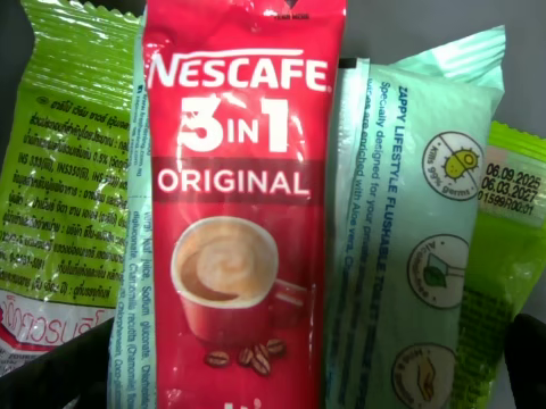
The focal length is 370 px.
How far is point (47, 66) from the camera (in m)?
0.089
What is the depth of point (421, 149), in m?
0.070
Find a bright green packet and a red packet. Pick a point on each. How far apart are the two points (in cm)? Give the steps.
Bright green packet: at (58, 208), depth ≈ 9.1 cm
Red packet: at (240, 55), depth ≈ 6.3 cm
Difference across the image ≈ 5.8 cm
Depth difference = 9.1 − 6.3 = 2.8 cm
Total distance = √(difference across the image² + depth difference²) = √(5.8² + 2.8²) = 6.4 cm
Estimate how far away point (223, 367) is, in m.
0.065
